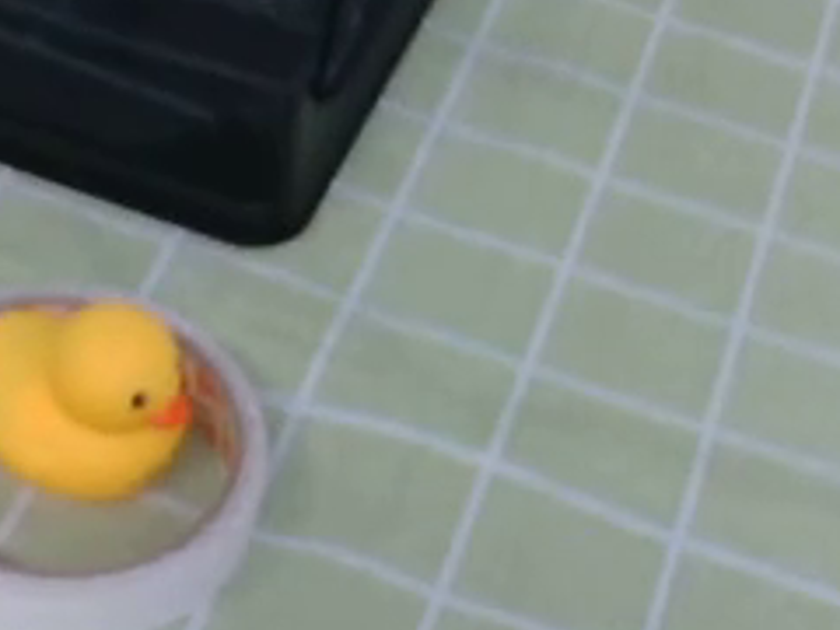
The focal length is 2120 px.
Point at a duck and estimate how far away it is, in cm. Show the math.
Position in the image: (78, 400)
Edges: (80, 306), (80, 498)
Apparent size = 498 - 306 = 192 px
Actual size ≈ 4.3 cm
Depth = focal length * actual size / apparent size = 2120 * 4.3 / 192 = 47.5 cm
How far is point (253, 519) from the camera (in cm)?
48.2
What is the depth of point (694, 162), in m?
0.594
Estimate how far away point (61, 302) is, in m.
0.495
